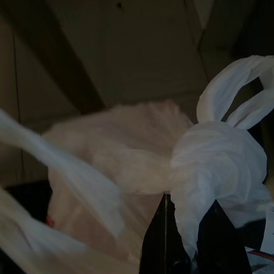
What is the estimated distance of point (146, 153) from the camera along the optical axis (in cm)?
11.1

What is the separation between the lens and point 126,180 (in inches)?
4.38

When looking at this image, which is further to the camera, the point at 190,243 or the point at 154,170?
the point at 154,170

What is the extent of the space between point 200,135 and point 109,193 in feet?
0.151

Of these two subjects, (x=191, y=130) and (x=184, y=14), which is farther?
(x=184, y=14)

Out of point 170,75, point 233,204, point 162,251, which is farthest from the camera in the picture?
point 170,75

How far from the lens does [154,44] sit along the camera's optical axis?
86.7cm

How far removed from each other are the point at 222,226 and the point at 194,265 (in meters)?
0.013

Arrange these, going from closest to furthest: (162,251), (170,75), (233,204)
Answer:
(162,251)
(233,204)
(170,75)

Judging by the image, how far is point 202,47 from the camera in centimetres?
85.0

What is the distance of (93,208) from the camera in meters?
0.113

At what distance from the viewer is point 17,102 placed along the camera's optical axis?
83.3 centimetres

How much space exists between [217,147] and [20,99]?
849 millimetres

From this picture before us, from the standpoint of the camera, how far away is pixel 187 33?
2.871 ft

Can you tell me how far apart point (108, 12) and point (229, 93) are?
906mm

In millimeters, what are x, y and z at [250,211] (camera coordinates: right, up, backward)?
(50, -33, -110)

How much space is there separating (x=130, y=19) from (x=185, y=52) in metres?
0.226

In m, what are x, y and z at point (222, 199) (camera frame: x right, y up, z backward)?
(0.032, -0.024, -0.094)

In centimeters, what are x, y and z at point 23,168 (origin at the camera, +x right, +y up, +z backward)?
(-31.5, -8.7, -75.5)

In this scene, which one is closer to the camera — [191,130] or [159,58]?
[191,130]

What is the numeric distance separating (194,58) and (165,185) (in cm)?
83.4

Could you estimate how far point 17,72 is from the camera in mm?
862

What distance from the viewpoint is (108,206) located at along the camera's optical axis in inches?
4.37
